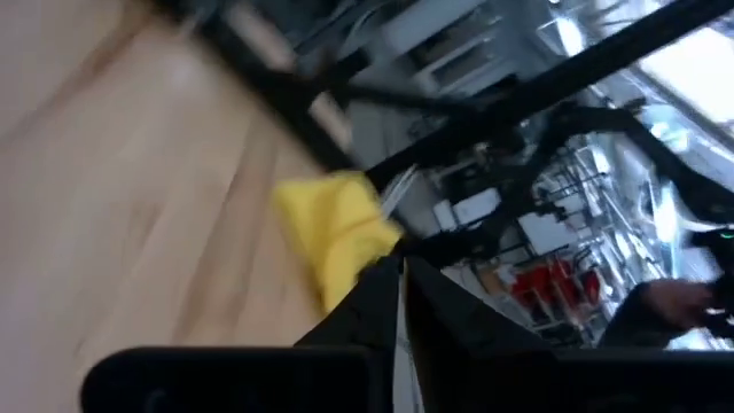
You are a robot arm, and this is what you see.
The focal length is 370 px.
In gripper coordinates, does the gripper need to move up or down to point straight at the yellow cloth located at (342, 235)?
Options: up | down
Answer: down
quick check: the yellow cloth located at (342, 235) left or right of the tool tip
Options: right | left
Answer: left
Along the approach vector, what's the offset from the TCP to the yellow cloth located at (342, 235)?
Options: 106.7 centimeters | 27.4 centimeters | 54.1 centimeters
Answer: 27.4 centimeters
